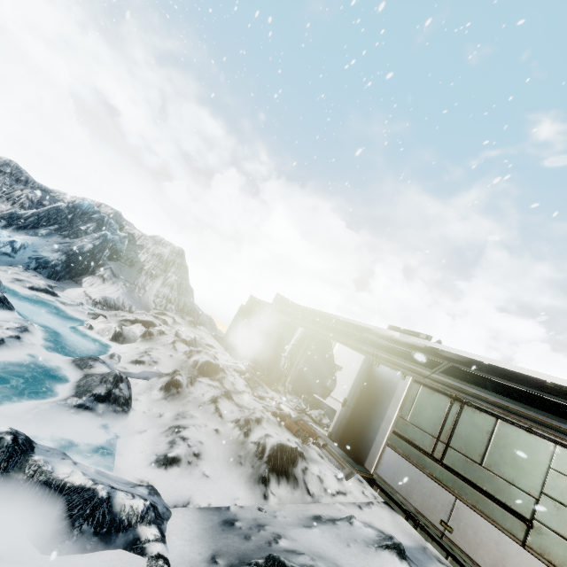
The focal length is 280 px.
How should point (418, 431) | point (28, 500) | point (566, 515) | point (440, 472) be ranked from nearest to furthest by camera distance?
1. point (28, 500)
2. point (566, 515)
3. point (440, 472)
4. point (418, 431)

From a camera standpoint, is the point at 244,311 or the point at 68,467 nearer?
the point at 68,467

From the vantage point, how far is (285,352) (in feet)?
40.2

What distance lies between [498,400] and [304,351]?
7182 millimetres

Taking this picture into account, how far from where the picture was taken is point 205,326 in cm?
2308

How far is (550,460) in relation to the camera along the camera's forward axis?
4.91 metres

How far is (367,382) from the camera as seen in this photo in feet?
29.0

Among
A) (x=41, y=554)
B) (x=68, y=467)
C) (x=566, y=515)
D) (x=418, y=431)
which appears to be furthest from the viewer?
(x=418, y=431)

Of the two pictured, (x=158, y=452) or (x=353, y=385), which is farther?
(x=353, y=385)

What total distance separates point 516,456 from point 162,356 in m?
10.0

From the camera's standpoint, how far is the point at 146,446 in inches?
217

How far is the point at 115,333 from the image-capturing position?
10.9 meters

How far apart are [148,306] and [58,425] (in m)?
14.5

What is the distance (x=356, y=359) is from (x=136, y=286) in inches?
635

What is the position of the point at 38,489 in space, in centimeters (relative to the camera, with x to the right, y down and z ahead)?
(-319, 268, 370)

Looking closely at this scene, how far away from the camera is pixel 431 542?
18.4ft

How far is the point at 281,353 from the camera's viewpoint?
12859 mm

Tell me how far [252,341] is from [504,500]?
12302 millimetres

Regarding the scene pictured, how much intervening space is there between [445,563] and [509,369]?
220 inches

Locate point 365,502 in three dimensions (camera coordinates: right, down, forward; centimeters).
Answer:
(181, 485, 627)

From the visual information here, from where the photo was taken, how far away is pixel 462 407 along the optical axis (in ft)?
20.8

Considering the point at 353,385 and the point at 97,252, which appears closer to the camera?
the point at 353,385

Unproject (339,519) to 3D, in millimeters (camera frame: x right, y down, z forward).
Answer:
(997, 4184, 5023)
